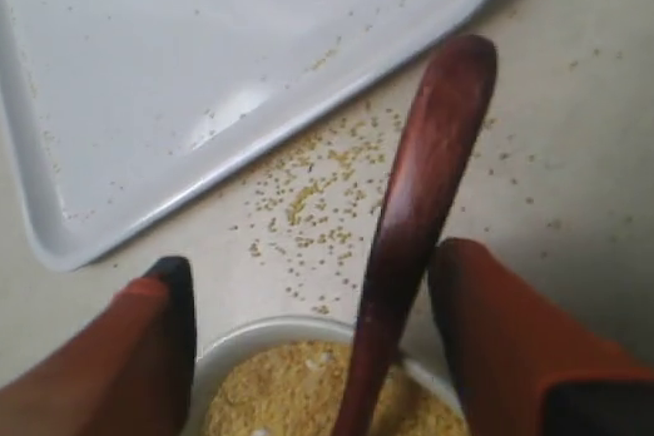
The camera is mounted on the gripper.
Q1. Before grasping the spoon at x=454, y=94, should you move the gripper right? Answer yes or no.
A1. Yes

Q2. Compute the lateral displacement of the tray at x=181, y=9 from the center of the fingertips. Report lengths in m. Round it.
A2. Left by 0.05m

Q3. need to line the fingers up with the bowl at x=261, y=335, which way, left or right?
A3. Left

Q4. How far in front of the tool tip does the bowl sit along the approach axis, ignoring sideways offset (m)? Round it.
A4. 0.03m

